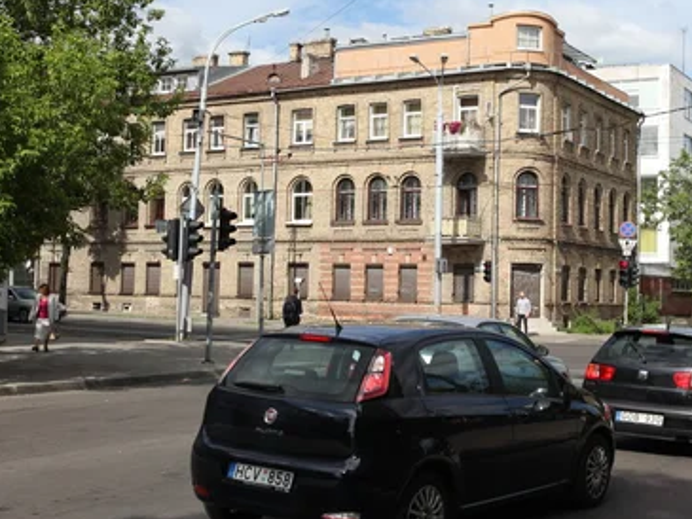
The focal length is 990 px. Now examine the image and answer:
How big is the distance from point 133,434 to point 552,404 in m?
6.00

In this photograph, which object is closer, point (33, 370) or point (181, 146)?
point (33, 370)

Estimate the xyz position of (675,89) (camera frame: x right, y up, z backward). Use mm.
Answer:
(24117, 12412, -70593)

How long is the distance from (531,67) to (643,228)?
72.8ft

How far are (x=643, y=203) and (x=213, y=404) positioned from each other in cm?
5185

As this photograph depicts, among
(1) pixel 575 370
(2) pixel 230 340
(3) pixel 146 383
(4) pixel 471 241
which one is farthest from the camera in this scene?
(4) pixel 471 241

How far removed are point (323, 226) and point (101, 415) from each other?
34797mm

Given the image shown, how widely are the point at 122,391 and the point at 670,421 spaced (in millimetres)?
9869

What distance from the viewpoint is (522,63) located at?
43187 millimetres

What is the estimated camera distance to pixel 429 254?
148 ft

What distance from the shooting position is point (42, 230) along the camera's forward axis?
16.3 meters

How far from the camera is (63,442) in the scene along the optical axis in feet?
36.7

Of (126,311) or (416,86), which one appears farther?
(126,311)

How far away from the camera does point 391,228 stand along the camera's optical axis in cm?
4624

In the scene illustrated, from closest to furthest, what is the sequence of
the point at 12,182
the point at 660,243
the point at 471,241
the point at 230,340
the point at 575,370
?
1. the point at 12,182
2. the point at 575,370
3. the point at 230,340
4. the point at 471,241
5. the point at 660,243

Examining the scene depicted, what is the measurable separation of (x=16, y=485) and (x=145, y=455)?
1837mm

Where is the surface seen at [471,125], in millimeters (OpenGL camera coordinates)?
(5569, 5953, -43709)

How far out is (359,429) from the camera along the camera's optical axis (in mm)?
5975

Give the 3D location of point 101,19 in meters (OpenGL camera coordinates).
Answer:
(-5.93, 5.85, -24.53)

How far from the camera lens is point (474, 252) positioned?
44252 millimetres

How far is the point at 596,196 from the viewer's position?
49060 millimetres

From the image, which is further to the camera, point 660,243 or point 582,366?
point 660,243

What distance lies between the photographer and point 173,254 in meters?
23.3
